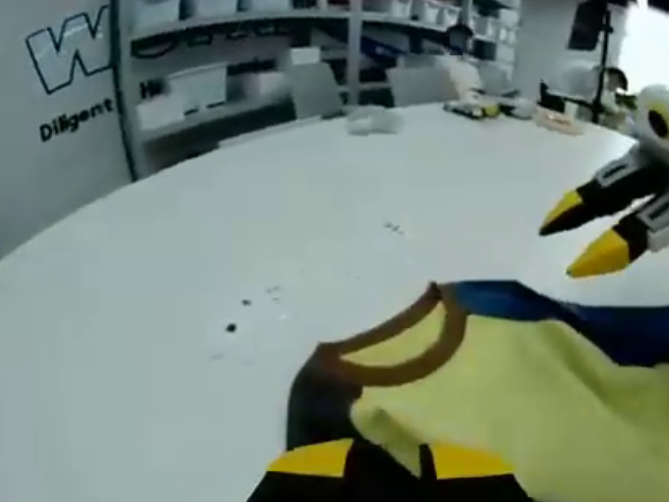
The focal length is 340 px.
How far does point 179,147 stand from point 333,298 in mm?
2254

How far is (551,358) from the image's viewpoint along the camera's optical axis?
0.208 m

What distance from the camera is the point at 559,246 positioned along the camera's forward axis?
37.2 cm

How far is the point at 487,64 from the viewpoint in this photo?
138.47 inches

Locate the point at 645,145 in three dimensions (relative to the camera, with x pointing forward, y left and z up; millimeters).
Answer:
(188, -248, 99)

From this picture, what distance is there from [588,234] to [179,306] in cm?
52.8

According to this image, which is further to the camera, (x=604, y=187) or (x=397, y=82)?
(x=397, y=82)

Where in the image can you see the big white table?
[158, 322]

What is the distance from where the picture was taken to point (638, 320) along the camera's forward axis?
21.5 centimetres

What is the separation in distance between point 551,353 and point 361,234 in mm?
255

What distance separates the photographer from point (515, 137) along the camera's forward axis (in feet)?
2.766

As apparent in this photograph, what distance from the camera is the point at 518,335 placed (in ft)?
0.796

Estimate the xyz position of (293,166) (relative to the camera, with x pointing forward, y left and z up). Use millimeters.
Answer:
(644, 82, 161)

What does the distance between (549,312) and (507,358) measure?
0.264 ft

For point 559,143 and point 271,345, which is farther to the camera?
point 559,143

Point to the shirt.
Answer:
(548, 403)

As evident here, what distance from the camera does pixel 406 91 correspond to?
126.3 centimetres

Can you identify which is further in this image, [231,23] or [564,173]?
[231,23]

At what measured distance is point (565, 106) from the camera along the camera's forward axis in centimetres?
136.5
